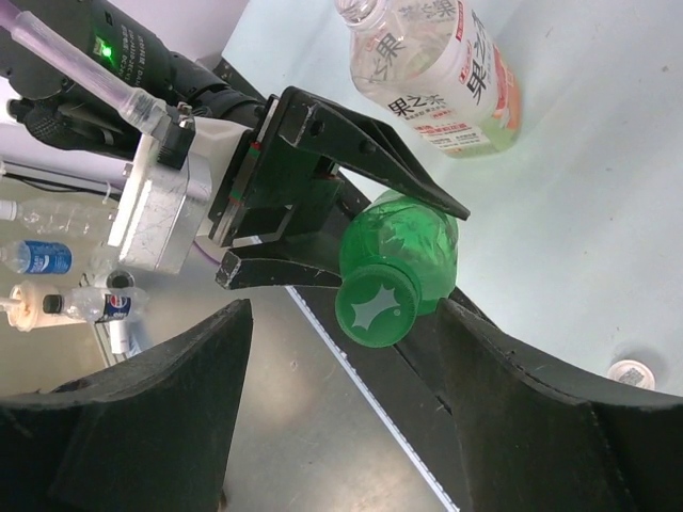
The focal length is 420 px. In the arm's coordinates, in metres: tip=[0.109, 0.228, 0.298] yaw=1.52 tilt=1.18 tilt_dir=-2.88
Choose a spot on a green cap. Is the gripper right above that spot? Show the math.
Green cap: at (376, 306)
Where the gripper would land: (344, 305)
Gap right in the picture ≈ 0.011 m
Gap up in the picture ≈ 0.000 m
Picture right, in the arm's axes = (cos(yaw), sin(yaw)) = (cos(1.52), sin(1.52)) = (0.051, 0.999)
Picture up, in the arm's axes = (-sin(yaw), cos(yaw)) = (-0.999, 0.051)
Move = gap right × picture right + gap up × picture up = 0.011 × (0.051, 0.999) + 0.000 × (-0.999, 0.051) = (0.001, 0.011) m
Target = tip + move = (0.109, 0.228) + (0.001, 0.011) = (0.110, 0.239) m
Length of the move = √(0.001² + 0.011²) = 0.011 m
Lined up (within 0.02 m)? 0.011 < 0.02, so yes
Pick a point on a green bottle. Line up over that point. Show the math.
Green bottle: at (399, 245)
Where the gripper would land: (344, 305)
Gap right in the picture ≈ 0.000 m
Gap up in the picture ≈ 0.029 m
Picture right, in the arm's axes = (cos(yaw), sin(yaw)) = (cos(1.52), sin(1.52)) = (0.051, 0.999)
Picture up, in the arm's axes = (-sin(yaw), cos(yaw)) = (-0.999, 0.051)
Move = gap right × picture right + gap up × picture up = 0.000 × (0.051, 0.999) + 0.029 × (-0.999, 0.051) = (-0.029, 0.001) m
Target = tip + move = (0.109, 0.228) + (-0.029, 0.001) = (0.080, 0.229) m
Length of the move = √((-0.029)² + 0.001²) = 0.029 m
Lined up before moving (within 0.02 m)? 0.029 ≥ 0.02, so no
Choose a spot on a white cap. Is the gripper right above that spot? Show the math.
White cap: at (630, 372)
Where the gripper would land: (344, 305)
Gap right in the picture ≈ 0.066 m
Gap up in the picture ≈ -0.041 m
Picture right, in the arm's axes = (cos(yaw), sin(yaw)) = (cos(1.52), sin(1.52)) = (0.051, 0.999)
Picture up, in the arm's axes = (-sin(yaw), cos(yaw)) = (-0.999, 0.051)
Move = gap right × picture right + gap up × picture up = 0.066 × (0.051, 0.999) + (-0.041) × (-0.999, 0.051) = (0.044, 0.064) m
Target = tip + move = (0.109, 0.228) + (0.044, 0.064) = (0.153, 0.292) m
Length of the move = √(0.044² + 0.064²) = 0.078 m
Lined up (within 0.02 m)? 0.078 ≥ 0.02, so no
